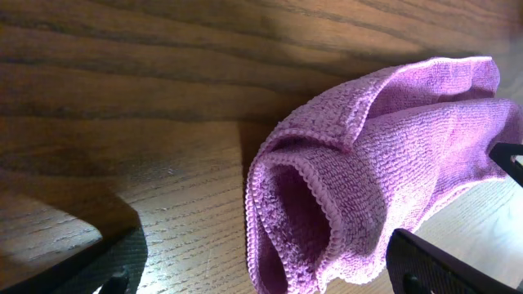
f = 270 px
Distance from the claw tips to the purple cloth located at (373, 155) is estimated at 2 in.
